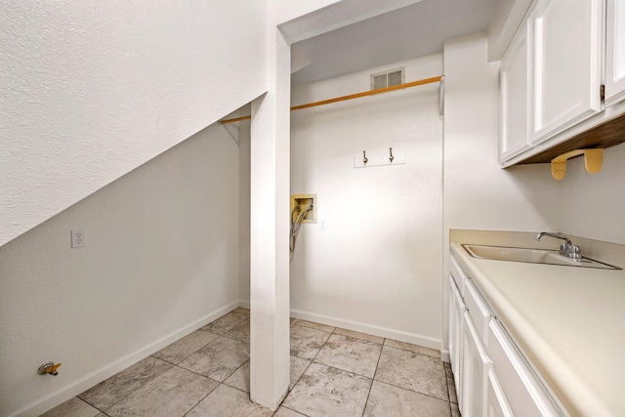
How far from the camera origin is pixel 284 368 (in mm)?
1464

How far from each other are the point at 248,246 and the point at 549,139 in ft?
8.66

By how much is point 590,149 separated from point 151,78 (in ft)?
6.16

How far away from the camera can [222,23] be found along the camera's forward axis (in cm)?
110

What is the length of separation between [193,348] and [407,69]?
3.06 meters

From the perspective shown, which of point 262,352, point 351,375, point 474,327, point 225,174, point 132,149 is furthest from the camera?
point 225,174

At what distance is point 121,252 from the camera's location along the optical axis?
172 centimetres

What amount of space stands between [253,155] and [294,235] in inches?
49.1

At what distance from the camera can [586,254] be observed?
4.22 feet

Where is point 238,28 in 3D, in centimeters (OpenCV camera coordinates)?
(-38, -92, 118)

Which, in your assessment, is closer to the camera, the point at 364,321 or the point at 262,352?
the point at 262,352

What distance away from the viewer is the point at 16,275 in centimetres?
126

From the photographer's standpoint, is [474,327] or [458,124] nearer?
[474,327]

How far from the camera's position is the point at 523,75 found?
1.23 m

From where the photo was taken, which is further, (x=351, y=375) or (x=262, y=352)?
(x=351, y=375)

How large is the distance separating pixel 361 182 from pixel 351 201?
21cm

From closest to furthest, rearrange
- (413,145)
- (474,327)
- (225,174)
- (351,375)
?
(474,327) < (351,375) < (413,145) < (225,174)

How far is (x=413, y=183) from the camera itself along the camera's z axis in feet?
6.55

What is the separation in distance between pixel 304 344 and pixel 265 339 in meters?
0.80

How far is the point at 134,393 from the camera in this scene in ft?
4.90

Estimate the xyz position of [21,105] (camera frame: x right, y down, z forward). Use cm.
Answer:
(-71, -25, 56)

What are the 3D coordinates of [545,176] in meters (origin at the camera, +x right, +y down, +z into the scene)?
(1.58, -0.22, 1.57)

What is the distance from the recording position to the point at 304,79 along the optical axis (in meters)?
2.39
